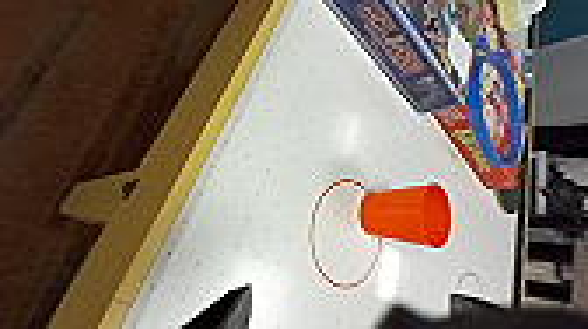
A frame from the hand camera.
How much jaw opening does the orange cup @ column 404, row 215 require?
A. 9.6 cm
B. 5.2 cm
B
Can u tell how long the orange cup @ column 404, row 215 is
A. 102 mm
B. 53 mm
A
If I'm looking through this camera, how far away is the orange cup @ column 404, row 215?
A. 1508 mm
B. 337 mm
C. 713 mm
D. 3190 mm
B
